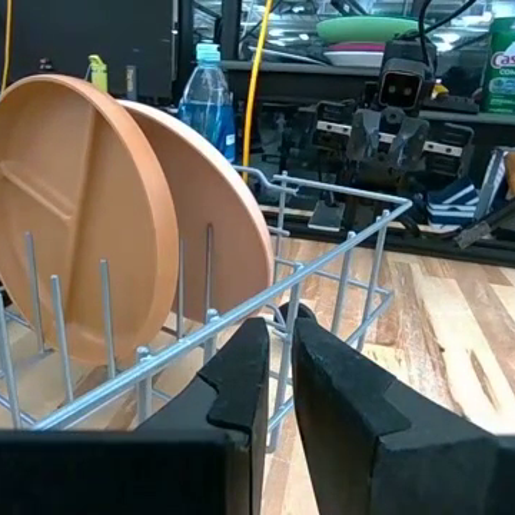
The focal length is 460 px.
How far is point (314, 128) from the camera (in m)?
0.578
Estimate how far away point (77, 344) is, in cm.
31.7
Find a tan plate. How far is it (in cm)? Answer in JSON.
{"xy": [70, 176], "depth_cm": 28.3}
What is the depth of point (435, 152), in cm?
54.9
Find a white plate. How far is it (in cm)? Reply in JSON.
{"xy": [362, 59], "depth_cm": 95.1}
